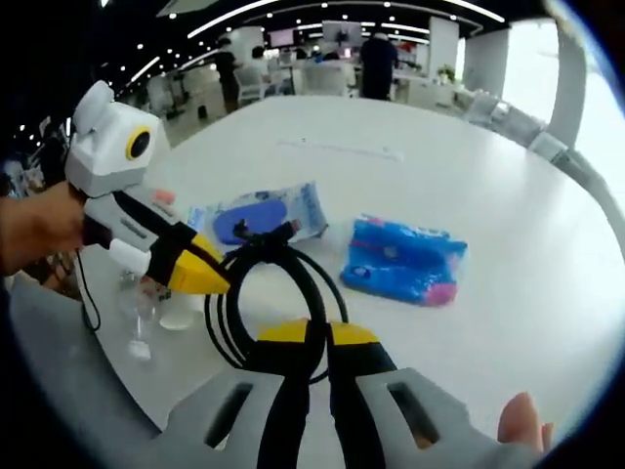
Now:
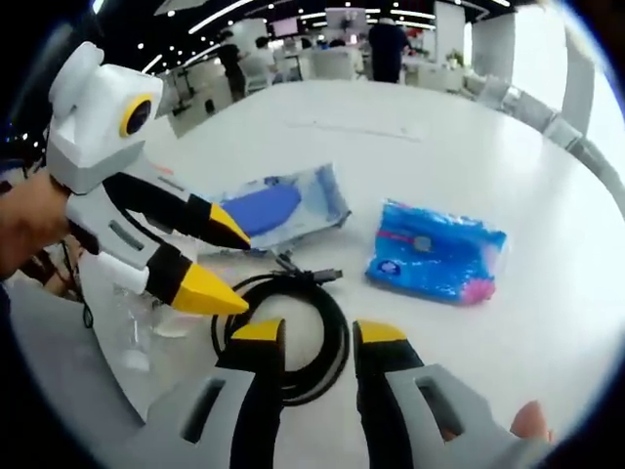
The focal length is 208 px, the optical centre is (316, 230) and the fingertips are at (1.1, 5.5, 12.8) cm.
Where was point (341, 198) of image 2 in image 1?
[321, 213]
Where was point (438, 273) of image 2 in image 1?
[404, 277]
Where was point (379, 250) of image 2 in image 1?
[351, 257]
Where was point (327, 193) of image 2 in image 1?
[310, 208]
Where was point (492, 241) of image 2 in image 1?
[455, 250]
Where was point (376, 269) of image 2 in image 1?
[349, 272]
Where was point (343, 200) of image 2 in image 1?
[322, 215]
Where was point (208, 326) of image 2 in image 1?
[204, 317]
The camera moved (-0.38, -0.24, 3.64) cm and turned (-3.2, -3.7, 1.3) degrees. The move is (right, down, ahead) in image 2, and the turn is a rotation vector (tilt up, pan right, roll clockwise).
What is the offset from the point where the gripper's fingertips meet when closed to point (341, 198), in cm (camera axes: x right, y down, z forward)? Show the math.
Match in image 1: (321, 213)
Lens distortion: small
Corrected for the turn = (321, 213) rotated by (3.2, 3.7, -1.3) degrees = (334, 201)
Shift in x = 334 − 341 = -7 px, too small to triangulate
Depth by eye ≈ 20.2 cm
Right of the camera = (x − centre x) × depth ÷ focal length = (341 − 316) × 20.2 ÷ 208 = 2.4 cm
Down from the camera = (y − centre y) × depth ÷ focal length = (198 − 230) × 20.2 ÷ 208 = -3.1 cm
Offset = (right, down, depth) − fingertips = (2.4, -3.1, 20.2) − (1.1, 5.5, 12.8) = (1.3, -8.6, 7.4) cm
Between the fingers? no
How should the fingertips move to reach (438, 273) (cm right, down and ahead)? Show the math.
Match in image 1: (404, 277)
Lens distortion: too large to triangulate
Depth by eye ≈ 16.4 cm
Right of the camera ≈ 11.2 cm
Down from the camera ≈ 3.9 cm
Offset = (right, down, depth) − fingertips = (11.2, 3.9, 16.4) − (1.1, 5.5, 12.8) = (10.1, -1.6, 3.6) cm
Between the fingers? no
